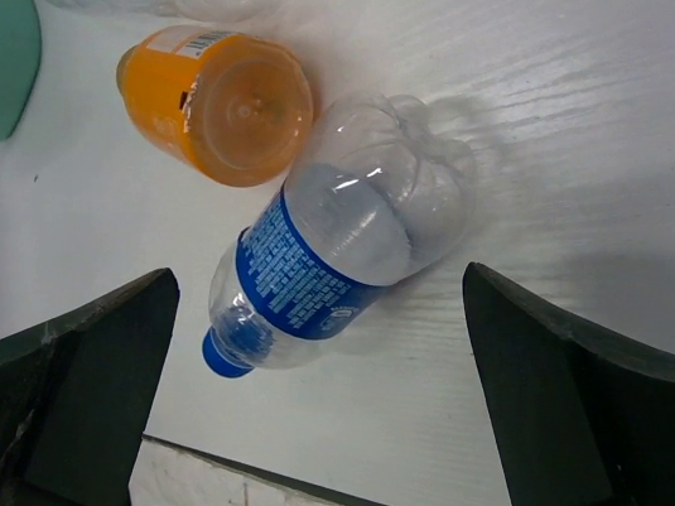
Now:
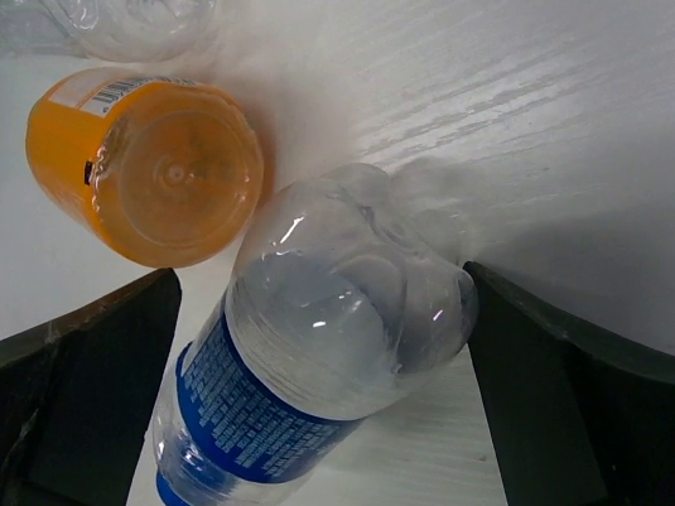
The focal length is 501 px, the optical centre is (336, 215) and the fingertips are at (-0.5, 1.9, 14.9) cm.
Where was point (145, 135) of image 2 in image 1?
[226, 76]
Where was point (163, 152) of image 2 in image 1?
[237, 92]
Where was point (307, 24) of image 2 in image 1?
out of view
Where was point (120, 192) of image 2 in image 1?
[205, 120]
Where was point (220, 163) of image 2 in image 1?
[279, 105]
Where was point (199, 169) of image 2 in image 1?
[263, 109]
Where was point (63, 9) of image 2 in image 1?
out of view
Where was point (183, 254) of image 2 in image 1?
[246, 177]
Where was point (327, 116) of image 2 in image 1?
[367, 72]
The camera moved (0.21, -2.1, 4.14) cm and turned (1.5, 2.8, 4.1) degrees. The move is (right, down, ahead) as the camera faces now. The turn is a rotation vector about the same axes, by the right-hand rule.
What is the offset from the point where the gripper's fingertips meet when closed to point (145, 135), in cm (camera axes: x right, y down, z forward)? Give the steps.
In image 1: (226, 76)
Lens distortion: small
Corrected for the turn = (226, 76) rotated by (-1.5, -2.8, -4.1) degrees = (192, 97)
Disparity in x = 192 - 145 = 47 px
Pixels from centre = 192 - 336 = -144 px
Depth = (focal length · move right - pixels from centre · move ahead) / disparity = (501 · 0.21 - (-144) · 4.14) / 47 = (105.21 - (-596.16)) / 47 = 701.37 / 47 = 14.9 cm
Right of the camera = (x - centre x) · depth / focal length = (145 - 336) · 14.9 / 501 = -5.7 cm
Down from the camera = (y - centre y) · depth / focal length = (135 - 215) · 14.9 / 501 = -2.4 cm
Offset = (right, down, depth) - fingertips = (-5.7, -2.4, 14.9) - (-0.5, 1.9, 14.9) = (-5.2, -4.3, 0.0) cm
Between the fingers? no
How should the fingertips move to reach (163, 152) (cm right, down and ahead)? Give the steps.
In image 1: (237, 92)
Lens distortion: small
Corrected for the turn = (237, 92) rotated by (-1.5, -2.8, -4.1) degrees = (204, 113)
Disparity in x = 204 - 163 = 41 px
Pixels from centre = 204 - 336 = -132 px
Depth = (focal length · move right - pixels from centre · move ahead) / disparity = (501 · 0.21 - (-132) · 4.14) / 41 = (105.21 - (-546.48)) / 41 = 651.69 / 41 = 15.9 cm
Right of the camera = (x - centre x) · depth / focal length = (163 - 336) · 15.9 / 501 = -5.5 cm
Down from the camera = (y - centre y) · depth / focal length = (152 - 215) · 15.9 / 501 = -2.0 cm
Offset = (right, down, depth) - fingertips = (-5.5, -2.0, 15.9) - (-0.5, 1.9, 14.9) = (-5.0, -3.9, 1.0) cm
Between the fingers? no
